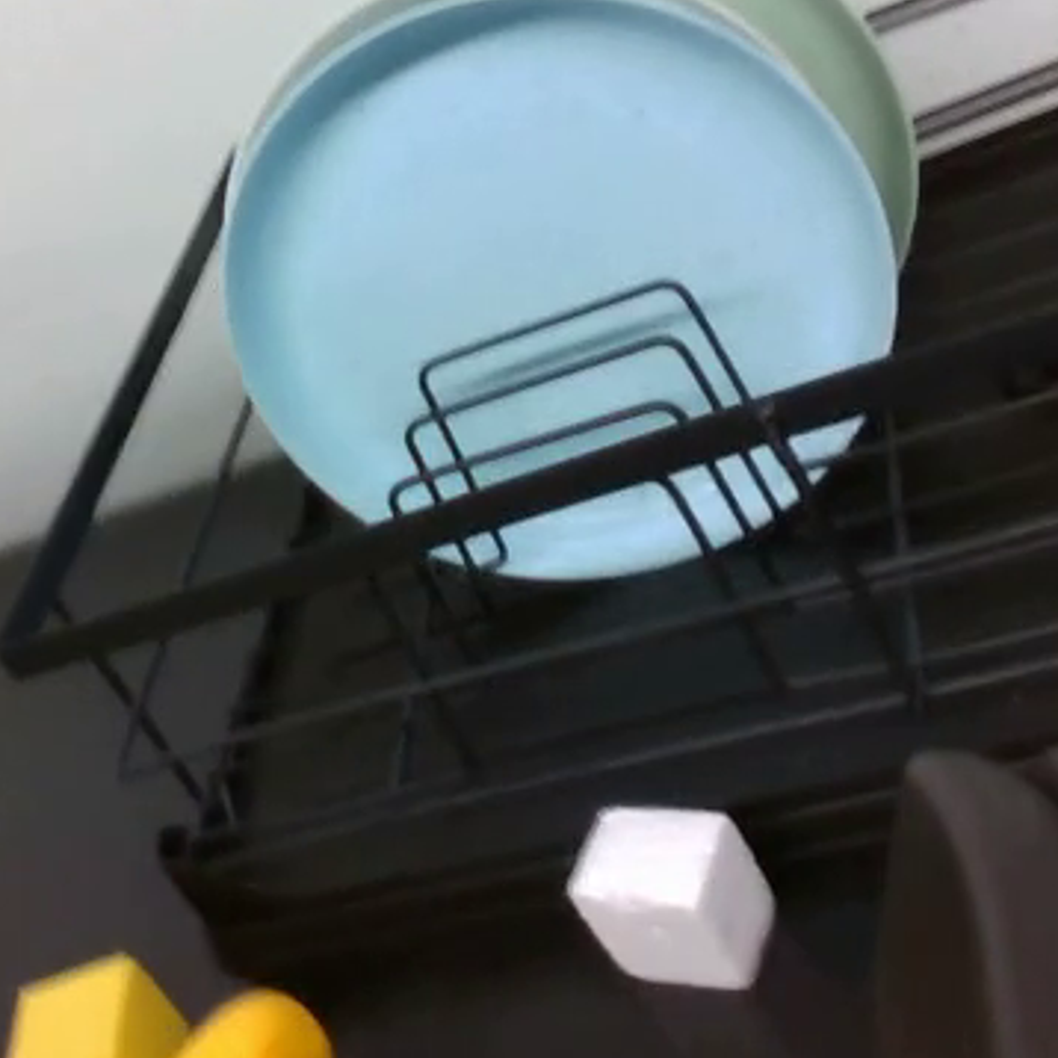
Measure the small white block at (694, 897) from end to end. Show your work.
Actual size ≈ 4.8 cm
Edges: (572, 883), (771, 907)
Size in pixels = √((771 − 572)² + (907 − 883)²) = 200 px
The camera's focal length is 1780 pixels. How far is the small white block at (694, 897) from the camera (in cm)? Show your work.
Distance from the camera = focal length × actual size ÷ size in pixels = 1780 × 4.8 ÷ 200 = 42.7 cm
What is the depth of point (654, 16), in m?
0.467
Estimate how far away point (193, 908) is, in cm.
52.9
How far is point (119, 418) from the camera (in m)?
0.546
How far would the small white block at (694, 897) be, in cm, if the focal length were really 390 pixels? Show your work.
Distance from the camera = focal length × actual size ÷ size in pixels = 390 × 4.8 ÷ 200 = 9.4 cm
